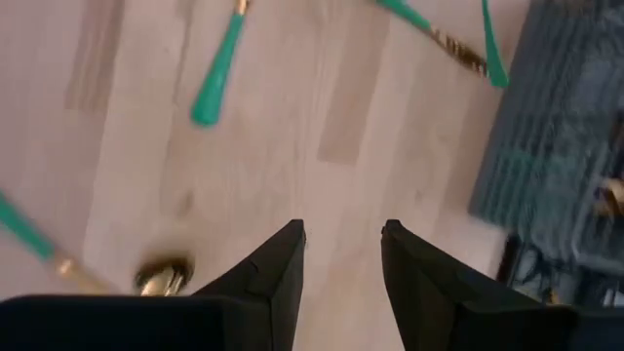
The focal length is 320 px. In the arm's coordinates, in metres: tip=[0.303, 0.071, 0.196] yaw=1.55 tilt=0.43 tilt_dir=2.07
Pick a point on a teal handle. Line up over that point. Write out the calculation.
Teal handle: pixel (207, 108)
Where the gripper would land: (245, 166)
Offset right in the picture ≈ -0.032 m
Offset up in the picture ≈ 0.051 m
Picture right, in the arm's axes = (cos(yaw), sin(yaw)) = (cos(1.55), sin(1.55)) = (0.021, 1.000)
Picture up, in the arm's axes = (-sin(yaw), cos(yaw)) = (-1.000, 0.021)
Move = offset right · picture right + offset up · picture up = -0.032 · (0.021, 1.000) + 0.051 · (-1.000, 0.021) = (-0.052, -0.031) m
Goal = tip + move = (0.303, 0.071) + (-0.052, -0.031) = (0.251, 0.040) m
Distance to move = √((-0.052)² + (-0.031)²) = 0.061 m
Already lined up (within 0.02 m)? 0.061 ≥ 0.02, so no
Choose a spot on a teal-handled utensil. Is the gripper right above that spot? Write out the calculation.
Teal-handled utensil: pixel (68, 268)
Where the gripper would land: (245, 166)
Offset right in the picture ≈ -0.142 m
Offset up in the picture ≈ -0.074 m
Picture right, in the arm's axes = (cos(yaw), sin(yaw)) = (cos(1.55), sin(1.55)) = (0.021, 1.000)
Picture up, in the arm's axes = (-sin(yaw), cos(yaw)) = (-1.000, 0.021)
Move = offset right · picture right + offset up · picture up = -0.142 · (0.021, 1.000) + (-0.074) · (-1.000, 0.021) = (0.071, -0.144) m
Goal = tip + move = (0.303, 0.071) + (0.071, -0.144) = (0.374, -0.073) m
Distance to move = √(0.071² + (-0.144)²) = 0.161 m
Lined up (within 0.02 m)? 0.161 ≥ 0.02, so no
